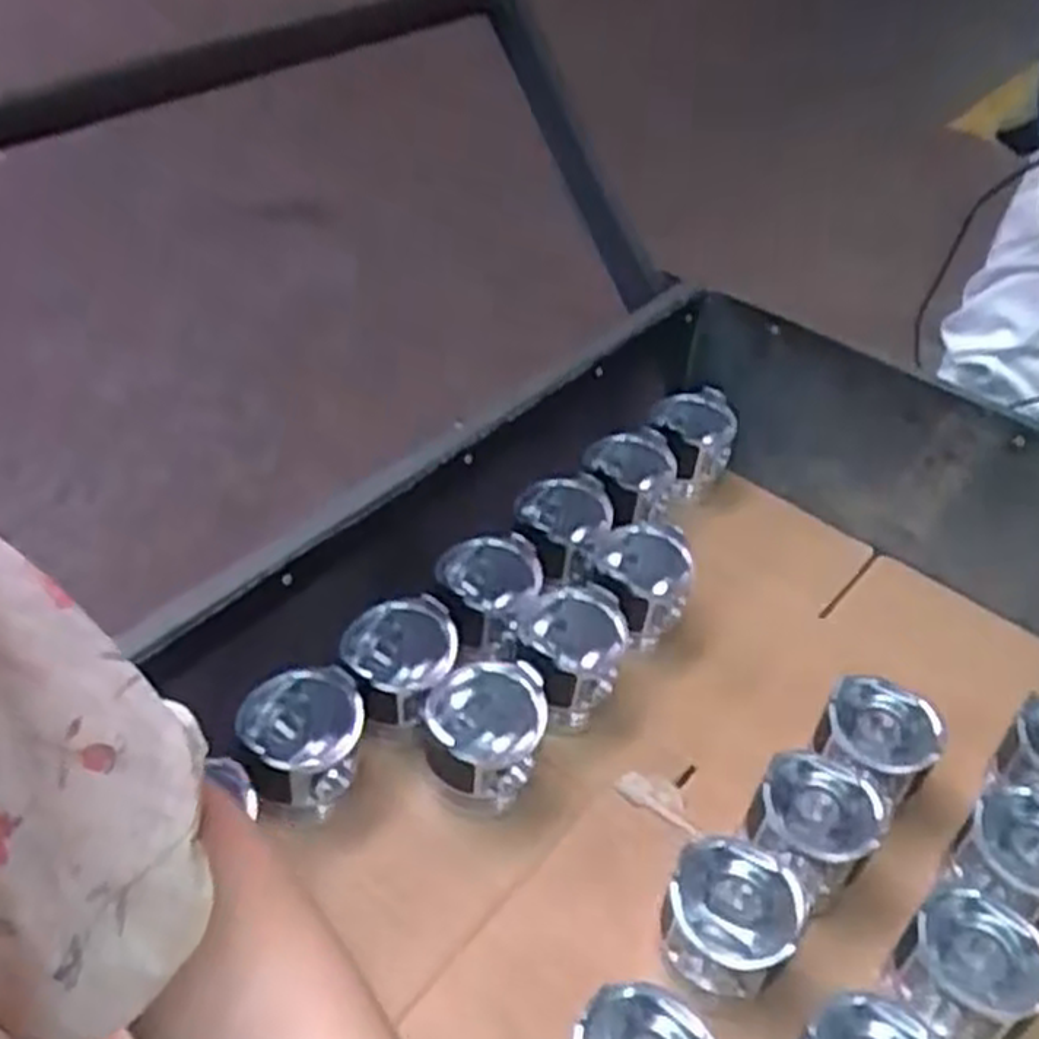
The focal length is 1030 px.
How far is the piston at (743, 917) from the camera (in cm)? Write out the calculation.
Edge pixels: (734, 837), (734, 999)
True span ≈ 10.2 cm
Span in pixels = 999 - 837 = 162 px
Distance = focal length × true span / span in pixels = 1030 × 10.2 / 162 = 64.9 cm
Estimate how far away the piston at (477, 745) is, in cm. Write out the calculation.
Edge pixels: (493, 660), (493, 811)
True span ≈ 10.8 cm
Span in pixels = 811 - 660 = 151 px
Distance = focal length × true span / span in pixels = 1030 × 10.8 / 151 = 73.7 cm
